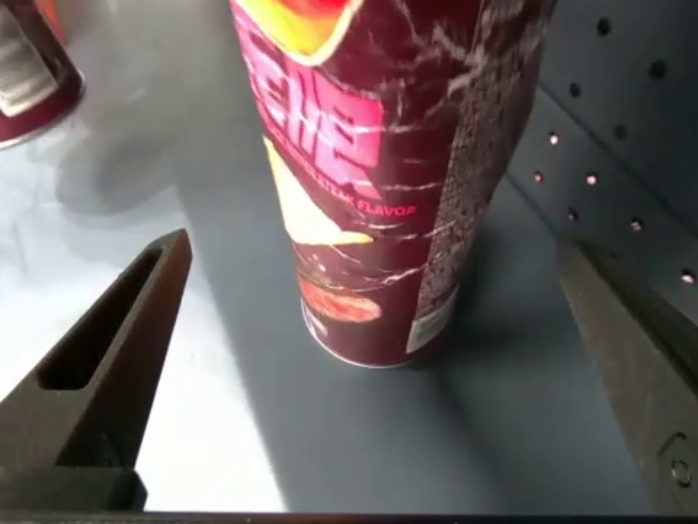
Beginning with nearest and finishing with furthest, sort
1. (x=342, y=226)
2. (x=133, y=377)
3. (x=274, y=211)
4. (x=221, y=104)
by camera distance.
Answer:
(x=133, y=377)
(x=342, y=226)
(x=274, y=211)
(x=221, y=104)

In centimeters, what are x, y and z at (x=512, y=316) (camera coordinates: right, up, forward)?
(7.2, -2.4, 21.0)

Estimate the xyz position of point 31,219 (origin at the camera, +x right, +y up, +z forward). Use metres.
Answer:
(-0.176, 0.024, 0.257)

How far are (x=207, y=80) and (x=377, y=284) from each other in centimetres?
23.2

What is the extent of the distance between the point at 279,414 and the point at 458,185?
13.4 centimetres

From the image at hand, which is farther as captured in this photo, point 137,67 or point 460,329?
point 137,67

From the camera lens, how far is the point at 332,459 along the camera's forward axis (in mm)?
187

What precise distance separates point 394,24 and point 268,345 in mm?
166

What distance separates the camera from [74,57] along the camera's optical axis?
0.33m

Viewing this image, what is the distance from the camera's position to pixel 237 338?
215 mm

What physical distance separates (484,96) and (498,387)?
0.470ft

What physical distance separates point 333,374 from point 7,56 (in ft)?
0.62

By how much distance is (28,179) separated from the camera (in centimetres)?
27.2

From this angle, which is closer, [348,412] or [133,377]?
[133,377]

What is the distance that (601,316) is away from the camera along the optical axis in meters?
0.10

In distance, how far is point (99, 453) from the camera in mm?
74

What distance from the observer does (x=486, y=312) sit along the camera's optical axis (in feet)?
0.70

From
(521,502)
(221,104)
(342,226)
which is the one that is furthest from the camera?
(221,104)

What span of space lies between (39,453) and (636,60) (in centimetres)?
18.4

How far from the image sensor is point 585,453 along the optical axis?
0.18 metres

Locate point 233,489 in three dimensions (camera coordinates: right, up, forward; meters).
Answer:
(-0.045, -0.089, 0.184)

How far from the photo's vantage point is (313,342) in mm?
211

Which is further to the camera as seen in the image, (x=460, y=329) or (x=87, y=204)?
(x=87, y=204)
